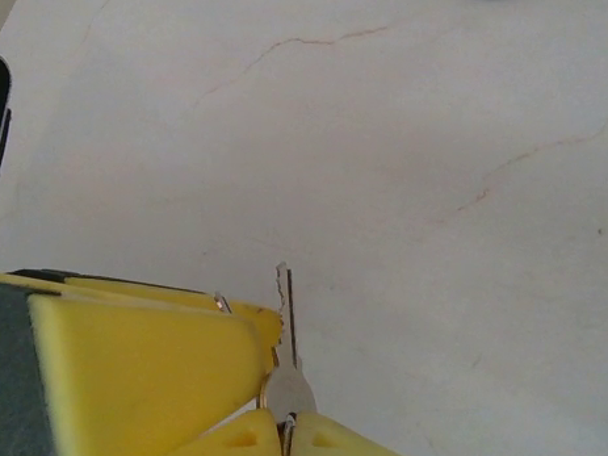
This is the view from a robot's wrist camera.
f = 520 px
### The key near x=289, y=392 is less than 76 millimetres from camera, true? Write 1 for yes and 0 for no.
0

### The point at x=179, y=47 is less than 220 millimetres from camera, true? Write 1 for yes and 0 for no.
0

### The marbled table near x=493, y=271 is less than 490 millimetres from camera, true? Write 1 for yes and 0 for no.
1

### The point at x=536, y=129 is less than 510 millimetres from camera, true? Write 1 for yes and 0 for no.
1

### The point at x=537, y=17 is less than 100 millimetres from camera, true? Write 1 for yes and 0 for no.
0

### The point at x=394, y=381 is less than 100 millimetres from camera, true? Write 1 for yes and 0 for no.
0

